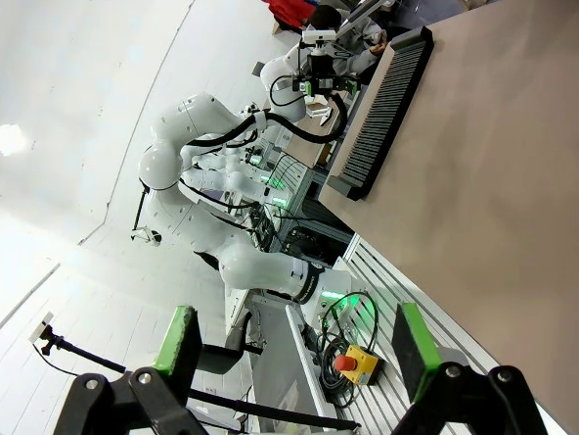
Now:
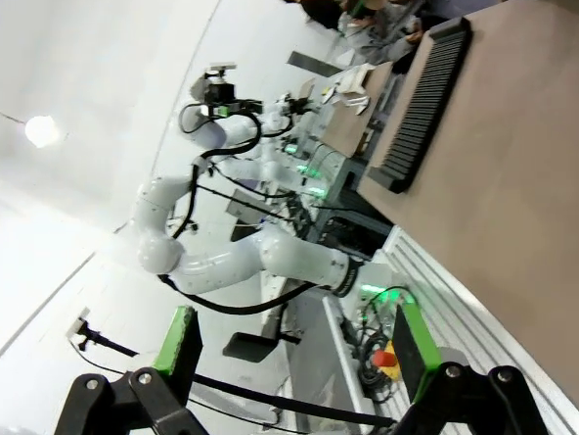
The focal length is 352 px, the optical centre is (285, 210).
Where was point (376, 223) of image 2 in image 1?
[338, 233]
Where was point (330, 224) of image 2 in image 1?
[293, 235]
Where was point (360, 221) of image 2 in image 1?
[322, 231]
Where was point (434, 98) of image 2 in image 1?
[393, 107]
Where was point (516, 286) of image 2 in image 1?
[471, 286]
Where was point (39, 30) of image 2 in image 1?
[9, 36]
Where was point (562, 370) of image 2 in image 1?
[520, 367]
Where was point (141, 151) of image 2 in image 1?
[106, 161]
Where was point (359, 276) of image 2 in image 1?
[319, 283]
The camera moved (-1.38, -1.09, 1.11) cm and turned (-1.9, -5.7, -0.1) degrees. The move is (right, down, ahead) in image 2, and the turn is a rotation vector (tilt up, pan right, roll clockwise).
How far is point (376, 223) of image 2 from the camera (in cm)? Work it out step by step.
In image 1: (338, 233)
Lens distortion: small
With the camera's turn undone = (338, 233) rotated by (1.9, 5.7, 0.1) degrees = (374, 222)
Disparity in x = 374 − 376 = -2 px, too small to triangulate
Depth ≈ 212.4 cm
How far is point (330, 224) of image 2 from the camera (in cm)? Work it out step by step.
In image 1: (293, 235)
Lens distortion: small
With the camera's turn undone = (293, 235) rotated by (1.9, 5.7, 0.1) degrees = (328, 223)
Disparity in x = 328 − 330 = -2 px, too small to triangulate
Depth ≈ 258.8 cm
